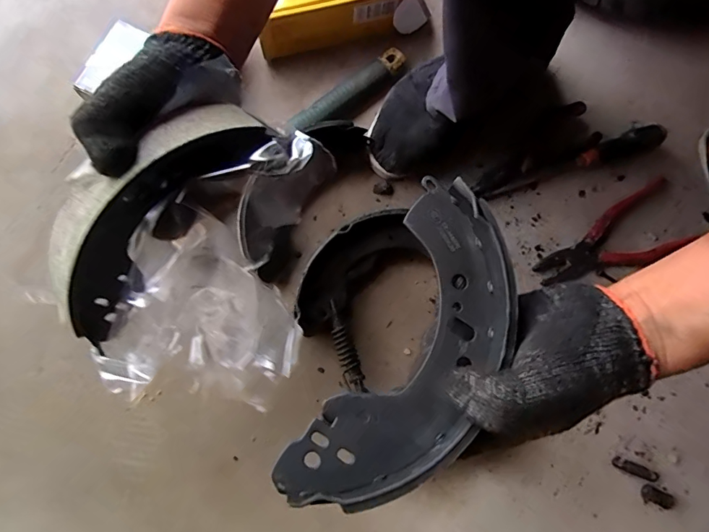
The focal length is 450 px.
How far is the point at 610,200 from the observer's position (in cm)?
55.1

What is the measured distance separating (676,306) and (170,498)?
48.5 centimetres

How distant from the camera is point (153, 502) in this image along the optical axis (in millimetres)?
466

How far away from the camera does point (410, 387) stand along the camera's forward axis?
26.3cm

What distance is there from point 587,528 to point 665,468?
107 mm

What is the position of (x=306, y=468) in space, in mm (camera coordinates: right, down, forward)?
(-26, 111, 245)

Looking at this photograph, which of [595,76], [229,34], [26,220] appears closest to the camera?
[229,34]

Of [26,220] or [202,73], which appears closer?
[202,73]

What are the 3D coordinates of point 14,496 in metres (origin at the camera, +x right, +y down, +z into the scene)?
(-0.363, 0.246, 0.466)

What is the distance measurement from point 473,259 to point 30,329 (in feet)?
1.594

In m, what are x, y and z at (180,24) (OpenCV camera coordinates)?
(-0.119, -0.165, 0.302)

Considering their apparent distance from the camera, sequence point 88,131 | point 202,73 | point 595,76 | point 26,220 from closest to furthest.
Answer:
point 88,131
point 202,73
point 26,220
point 595,76

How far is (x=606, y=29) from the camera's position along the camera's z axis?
1.885ft

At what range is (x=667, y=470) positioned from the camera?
0.496m

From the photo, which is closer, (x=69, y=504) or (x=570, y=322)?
(x=570, y=322)

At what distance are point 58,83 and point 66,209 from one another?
1.256ft

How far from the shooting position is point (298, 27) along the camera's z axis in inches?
20.68

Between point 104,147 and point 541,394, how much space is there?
0.274m

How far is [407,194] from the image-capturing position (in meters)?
0.544

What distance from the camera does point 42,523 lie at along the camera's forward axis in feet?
1.511

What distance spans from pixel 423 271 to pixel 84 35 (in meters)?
0.517

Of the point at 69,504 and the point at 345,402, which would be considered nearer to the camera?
the point at 345,402

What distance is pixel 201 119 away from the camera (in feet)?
0.965
